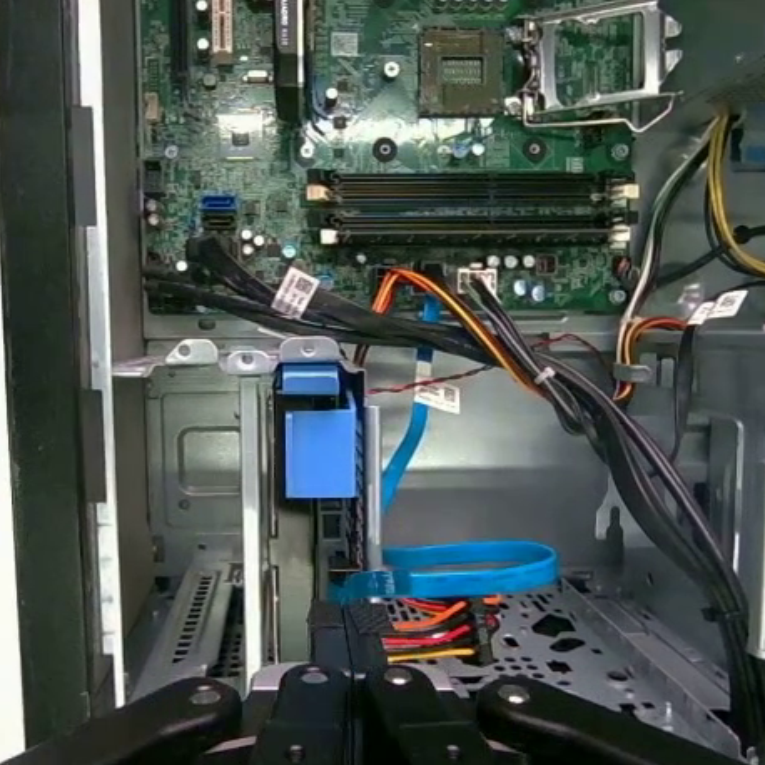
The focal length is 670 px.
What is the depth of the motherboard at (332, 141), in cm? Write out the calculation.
Physical size ≈ 24.6 cm
Edge pixels: (141, 141), (632, 141)
Size in the image = 632 − 141 = 491 px
Distance = focal length × physical size / size in the image = 670 × 24.6 / 491 = 33.6 cm
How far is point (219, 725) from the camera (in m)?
0.104
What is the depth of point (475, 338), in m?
0.286
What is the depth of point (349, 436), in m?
0.197
